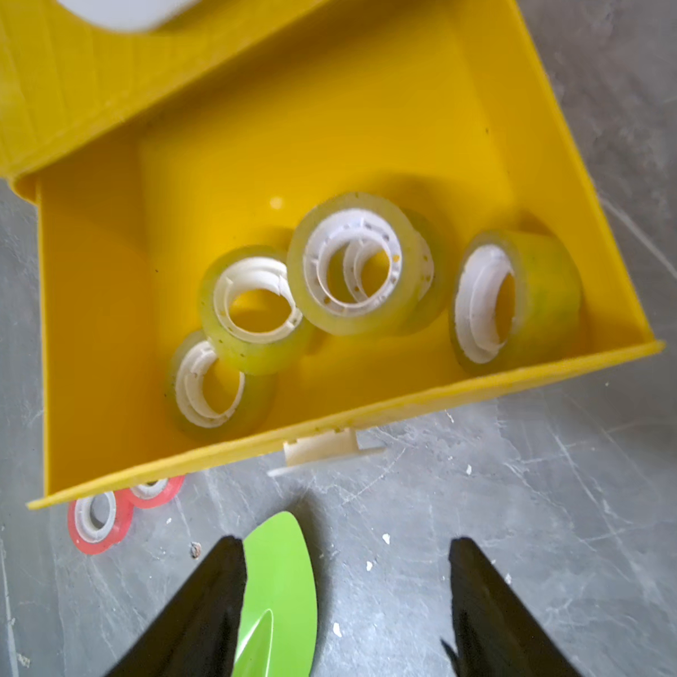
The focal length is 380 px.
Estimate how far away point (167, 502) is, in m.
0.264
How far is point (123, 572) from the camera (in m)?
0.263
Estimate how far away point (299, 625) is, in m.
0.210
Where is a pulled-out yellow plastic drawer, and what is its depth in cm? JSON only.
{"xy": [392, 100], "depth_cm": 17.7}
